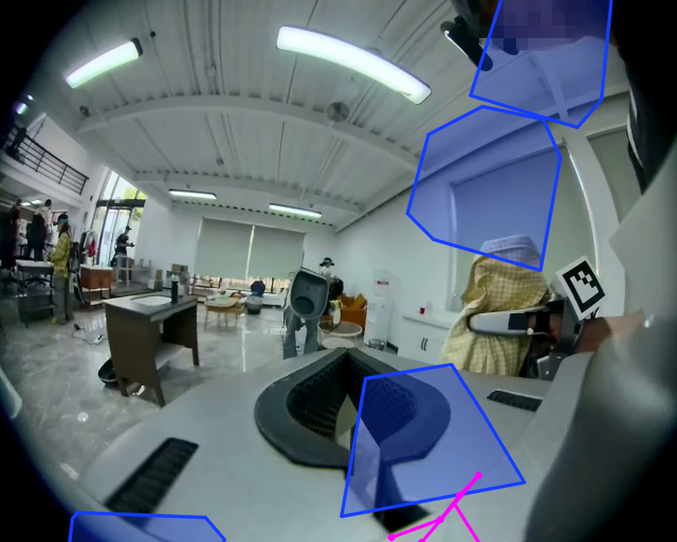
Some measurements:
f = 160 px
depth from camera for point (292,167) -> 2.5 metres
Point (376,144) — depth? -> 1.6 metres
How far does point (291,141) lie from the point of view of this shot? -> 1.9 metres
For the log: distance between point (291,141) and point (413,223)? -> 2.2 metres
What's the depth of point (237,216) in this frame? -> 4.4 metres
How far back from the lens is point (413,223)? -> 2.4 metres
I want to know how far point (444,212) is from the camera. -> 1.9 metres
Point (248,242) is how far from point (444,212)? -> 5.1 metres
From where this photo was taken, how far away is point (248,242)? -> 4.6 metres
